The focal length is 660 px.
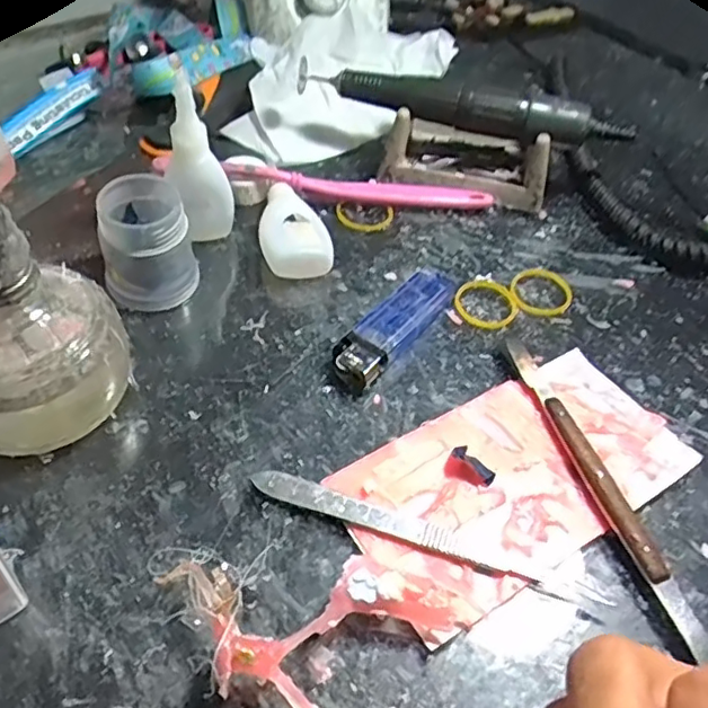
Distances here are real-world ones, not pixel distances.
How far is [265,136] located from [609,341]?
24.0 centimetres

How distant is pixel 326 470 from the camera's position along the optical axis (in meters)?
0.27

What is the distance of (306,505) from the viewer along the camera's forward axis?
0.836ft

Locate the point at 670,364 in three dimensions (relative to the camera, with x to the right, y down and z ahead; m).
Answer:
(0.154, 0.005, 0.321)

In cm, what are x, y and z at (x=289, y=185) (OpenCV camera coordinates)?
(-3.6, -9.4, 36.6)

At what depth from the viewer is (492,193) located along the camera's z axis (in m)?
0.39

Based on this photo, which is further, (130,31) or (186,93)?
(130,31)

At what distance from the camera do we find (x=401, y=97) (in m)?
0.38

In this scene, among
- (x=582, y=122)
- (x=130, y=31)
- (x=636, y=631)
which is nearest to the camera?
(x=636, y=631)

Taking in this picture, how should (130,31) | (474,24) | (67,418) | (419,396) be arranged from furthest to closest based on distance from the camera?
(474,24), (130,31), (419,396), (67,418)

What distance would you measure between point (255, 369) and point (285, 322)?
0.03 m

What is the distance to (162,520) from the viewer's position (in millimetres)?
251

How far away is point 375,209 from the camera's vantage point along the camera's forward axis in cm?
38.2

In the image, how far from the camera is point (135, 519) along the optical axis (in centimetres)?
25.0

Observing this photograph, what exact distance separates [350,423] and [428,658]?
10.0 centimetres

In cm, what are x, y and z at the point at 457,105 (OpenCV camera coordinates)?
(5.9, -14.2, 37.7)

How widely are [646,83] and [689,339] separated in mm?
287

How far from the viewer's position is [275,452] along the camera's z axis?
27.5cm

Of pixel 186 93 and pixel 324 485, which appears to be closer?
pixel 324 485

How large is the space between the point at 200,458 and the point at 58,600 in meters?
0.07

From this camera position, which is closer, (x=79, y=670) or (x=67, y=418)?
(x=79, y=670)

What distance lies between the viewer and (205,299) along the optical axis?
1.082 ft

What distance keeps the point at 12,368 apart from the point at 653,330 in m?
0.29
